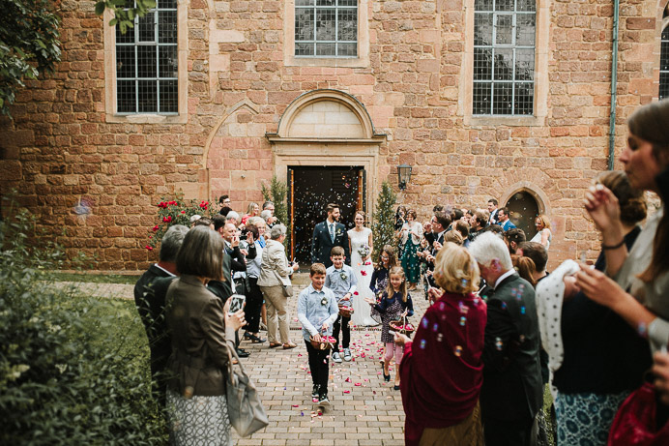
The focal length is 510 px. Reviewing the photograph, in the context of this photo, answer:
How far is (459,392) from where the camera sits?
3248 mm

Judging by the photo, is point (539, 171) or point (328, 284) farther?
point (539, 171)

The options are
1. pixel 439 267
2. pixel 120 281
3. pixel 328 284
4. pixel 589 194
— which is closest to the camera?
pixel 589 194

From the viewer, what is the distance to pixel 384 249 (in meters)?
7.19

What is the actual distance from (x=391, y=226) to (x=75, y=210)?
806cm

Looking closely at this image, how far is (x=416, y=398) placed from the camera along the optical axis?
11.2 ft

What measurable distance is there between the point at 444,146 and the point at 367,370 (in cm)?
785

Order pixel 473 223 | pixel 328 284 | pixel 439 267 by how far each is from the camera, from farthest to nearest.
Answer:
pixel 473 223
pixel 328 284
pixel 439 267

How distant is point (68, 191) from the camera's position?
1315 centimetres

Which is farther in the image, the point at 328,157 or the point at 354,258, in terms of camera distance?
the point at 328,157

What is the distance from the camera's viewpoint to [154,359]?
3482mm

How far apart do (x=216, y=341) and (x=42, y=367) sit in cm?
102

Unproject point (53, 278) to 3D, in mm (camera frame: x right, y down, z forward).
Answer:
(-1637, 321, 2992)

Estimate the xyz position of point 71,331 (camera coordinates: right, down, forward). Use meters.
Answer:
(-1.34, 0.55, 2.61)

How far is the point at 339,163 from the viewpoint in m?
13.3

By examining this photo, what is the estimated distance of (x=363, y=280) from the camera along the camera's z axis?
9.35 meters

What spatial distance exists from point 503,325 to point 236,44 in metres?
11.5

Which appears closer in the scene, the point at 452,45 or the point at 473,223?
the point at 473,223

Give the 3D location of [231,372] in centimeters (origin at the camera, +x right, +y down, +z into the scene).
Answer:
(-66, 97, 331)

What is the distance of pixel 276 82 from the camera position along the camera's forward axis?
1306 cm

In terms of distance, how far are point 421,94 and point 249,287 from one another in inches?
299

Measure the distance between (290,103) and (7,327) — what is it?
37.1 ft

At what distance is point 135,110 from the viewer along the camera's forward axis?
1327 cm
